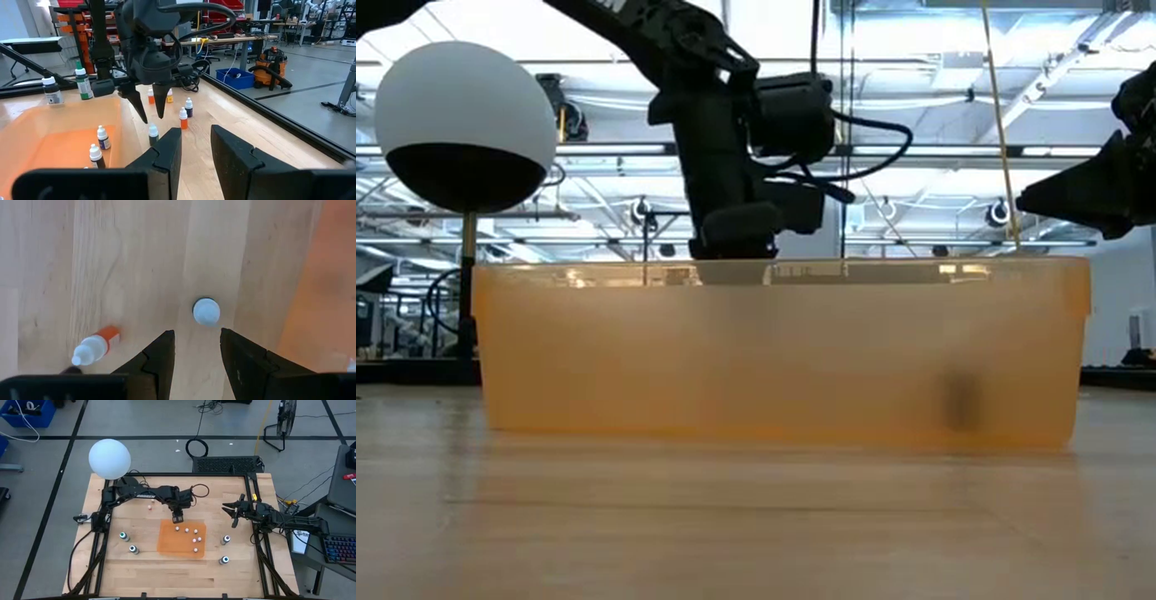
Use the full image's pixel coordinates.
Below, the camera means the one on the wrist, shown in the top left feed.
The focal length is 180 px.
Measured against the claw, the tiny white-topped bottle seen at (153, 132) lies left.
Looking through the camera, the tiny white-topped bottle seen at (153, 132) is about 33.7 cm away.
